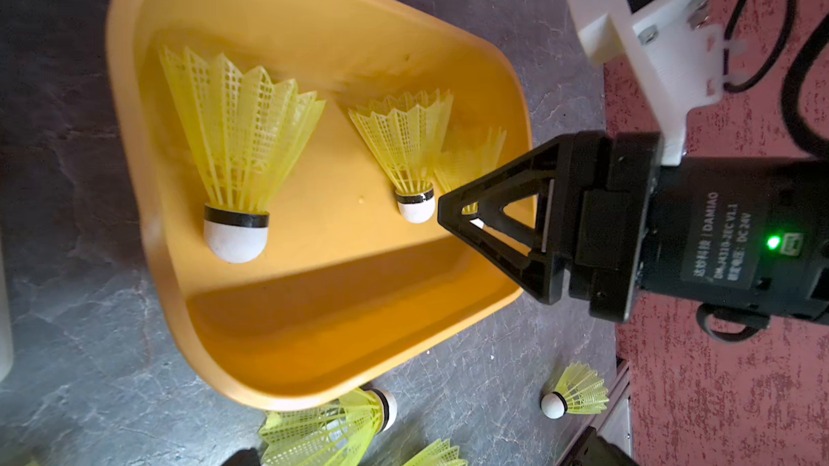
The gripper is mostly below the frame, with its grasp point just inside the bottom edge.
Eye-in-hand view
fingertips → the shallow orange-yellow plastic storage box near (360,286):
147 millimetres
the shuttlecock near (580,391) left or right of hand:
right
